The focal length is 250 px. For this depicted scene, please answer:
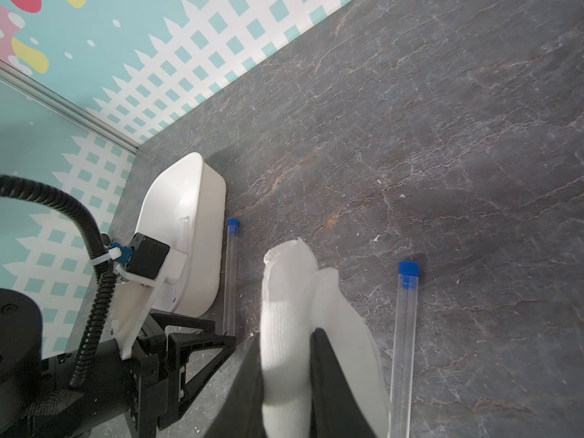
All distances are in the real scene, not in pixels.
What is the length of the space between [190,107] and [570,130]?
2.479 feet

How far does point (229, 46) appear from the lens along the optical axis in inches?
21.26

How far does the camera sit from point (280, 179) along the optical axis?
0.357 m

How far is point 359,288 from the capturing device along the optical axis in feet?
0.800

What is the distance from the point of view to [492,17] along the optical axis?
0.262 m

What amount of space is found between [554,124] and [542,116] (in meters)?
0.011

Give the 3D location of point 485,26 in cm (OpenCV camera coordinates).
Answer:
(20.8, -19.3, 26.3)

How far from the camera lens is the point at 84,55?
0.576m

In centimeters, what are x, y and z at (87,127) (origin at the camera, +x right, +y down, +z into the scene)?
(-64.2, -26.7, 74.1)

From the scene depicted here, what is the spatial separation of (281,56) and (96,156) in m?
0.676

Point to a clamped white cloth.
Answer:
(281, 295)

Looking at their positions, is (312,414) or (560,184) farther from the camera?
(560,184)

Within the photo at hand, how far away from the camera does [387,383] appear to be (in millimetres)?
204

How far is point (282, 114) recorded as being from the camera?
411mm

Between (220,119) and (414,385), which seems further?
(220,119)

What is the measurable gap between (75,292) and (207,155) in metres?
0.546

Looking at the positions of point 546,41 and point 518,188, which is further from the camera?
point 546,41

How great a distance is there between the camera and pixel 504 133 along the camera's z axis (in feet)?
0.720
